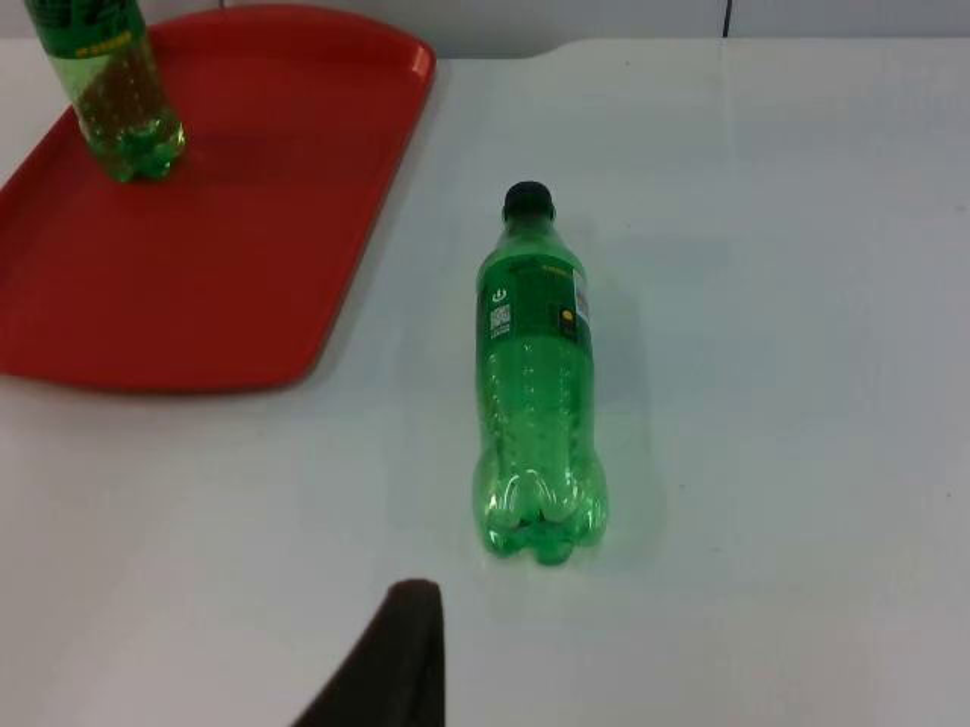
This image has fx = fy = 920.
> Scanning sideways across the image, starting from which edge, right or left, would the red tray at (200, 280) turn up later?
Right.
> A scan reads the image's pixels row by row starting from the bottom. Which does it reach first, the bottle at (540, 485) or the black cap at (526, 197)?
The bottle.
